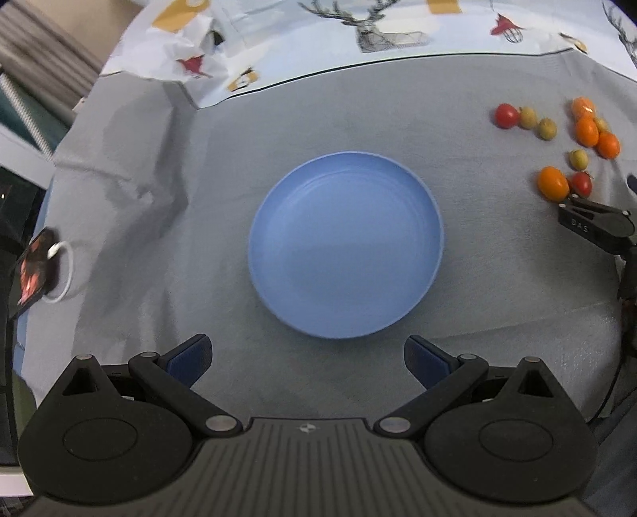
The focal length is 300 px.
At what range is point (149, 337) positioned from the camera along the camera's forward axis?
0.299m

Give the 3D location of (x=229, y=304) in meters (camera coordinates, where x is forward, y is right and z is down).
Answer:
(0.324, -0.092, 0.042)

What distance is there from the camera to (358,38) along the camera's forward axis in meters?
0.378

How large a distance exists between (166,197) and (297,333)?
24.0cm

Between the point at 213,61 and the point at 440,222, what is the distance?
48.6 cm

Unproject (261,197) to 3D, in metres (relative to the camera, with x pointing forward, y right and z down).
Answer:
(0.350, -0.059, -0.084)

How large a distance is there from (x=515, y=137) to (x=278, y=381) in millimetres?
386

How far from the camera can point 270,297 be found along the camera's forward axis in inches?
11.34

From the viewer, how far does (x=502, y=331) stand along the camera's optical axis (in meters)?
0.224

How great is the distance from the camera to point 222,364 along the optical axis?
308mm

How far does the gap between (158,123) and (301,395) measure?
0.384 metres

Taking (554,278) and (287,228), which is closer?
(554,278)

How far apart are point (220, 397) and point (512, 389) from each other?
0.305 m

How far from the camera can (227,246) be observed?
0.347 m

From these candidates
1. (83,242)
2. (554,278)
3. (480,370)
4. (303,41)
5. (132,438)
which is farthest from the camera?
(303,41)

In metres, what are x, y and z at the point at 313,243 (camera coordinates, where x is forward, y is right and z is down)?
(0.306, 0.003, -0.024)

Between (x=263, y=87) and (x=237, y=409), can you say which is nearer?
(x=237, y=409)

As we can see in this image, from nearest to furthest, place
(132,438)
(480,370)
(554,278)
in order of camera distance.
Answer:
(132,438) → (480,370) → (554,278)

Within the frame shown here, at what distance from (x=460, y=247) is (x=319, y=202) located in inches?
6.11

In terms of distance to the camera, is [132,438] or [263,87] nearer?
[132,438]

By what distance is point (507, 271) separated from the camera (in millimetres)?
238

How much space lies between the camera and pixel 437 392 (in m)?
0.071

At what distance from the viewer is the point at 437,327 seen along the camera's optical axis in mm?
249
